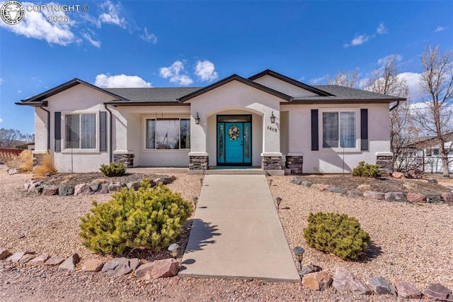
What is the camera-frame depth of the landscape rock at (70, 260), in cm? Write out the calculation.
Edge pixels: (60, 269), (78, 254)
Physical span across the line of sight ≈ 32.2 cm
Span in the image = sqrt((78 - 60)^2 + (269 - 254)^2) = 23 px
Focal length ≈ 210 px
Depth = focal length * physical span / span in the image = 210 * 32.2 / 23 = 294.0 cm
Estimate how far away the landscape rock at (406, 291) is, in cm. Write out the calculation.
Edge pixels: (395, 286), (421, 295)
Physical span across the line of sight ≈ 32.3 cm
Span in the image = sqrt((421 - 395)^2 + (295 - 286)^2) = 28 px
Depth = focal length * physical span / span in the image = 210 * 32.3 / 28 = 242.2 cm
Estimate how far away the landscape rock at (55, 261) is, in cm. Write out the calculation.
Edge pixels: (46, 260), (63, 260)
Physical span across the line of sight ≈ 25.2 cm
Span in the image = 63 - 46 = 17 px
Depth = focal length * physical span / span in the image = 210 * 25.2 / 17 = 311.3 cm
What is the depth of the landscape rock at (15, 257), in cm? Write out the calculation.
Edge pixels: (10, 261), (24, 251)
Physical span across the line of sight ≈ 25.6 cm
Span in the image = sqrt((24 - 10)^2 + (261 - 251)^2) = 17 px
Depth = focal length * physical span / span in the image = 210 * 25.6 / 17 = 316.2 cm
